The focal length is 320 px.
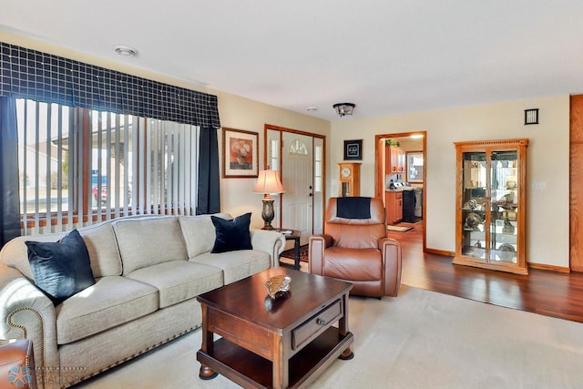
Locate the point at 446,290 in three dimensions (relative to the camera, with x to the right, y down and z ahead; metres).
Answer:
(1.65, 1.01, 3.34)

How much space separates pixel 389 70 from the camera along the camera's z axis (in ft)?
10.2

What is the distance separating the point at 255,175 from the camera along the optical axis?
4.38 meters

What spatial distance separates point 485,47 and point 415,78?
0.83 m

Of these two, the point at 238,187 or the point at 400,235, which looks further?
the point at 400,235

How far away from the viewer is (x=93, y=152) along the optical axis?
9.18ft

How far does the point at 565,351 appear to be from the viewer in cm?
215

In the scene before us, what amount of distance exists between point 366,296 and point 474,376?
1245 millimetres

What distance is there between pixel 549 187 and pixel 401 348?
11.2ft

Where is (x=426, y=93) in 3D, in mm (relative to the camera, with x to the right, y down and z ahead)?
(1678, -1254, 3912)

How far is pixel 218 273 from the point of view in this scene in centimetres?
259

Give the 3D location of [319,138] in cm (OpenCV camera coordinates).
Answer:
(50, -102, 569)

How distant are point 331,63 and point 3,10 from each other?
239cm

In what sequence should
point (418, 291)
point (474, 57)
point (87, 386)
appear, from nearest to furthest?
point (87, 386), point (474, 57), point (418, 291)

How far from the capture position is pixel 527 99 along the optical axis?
4.17 metres

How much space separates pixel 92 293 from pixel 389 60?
9.63ft

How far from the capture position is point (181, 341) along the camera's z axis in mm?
2314

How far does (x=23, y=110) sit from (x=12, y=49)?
432mm

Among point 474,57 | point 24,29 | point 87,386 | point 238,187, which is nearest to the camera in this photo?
point 87,386

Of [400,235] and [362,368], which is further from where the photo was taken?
[400,235]

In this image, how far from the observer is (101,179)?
2.86m

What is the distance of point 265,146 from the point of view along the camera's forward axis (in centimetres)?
453

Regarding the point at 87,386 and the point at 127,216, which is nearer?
the point at 87,386
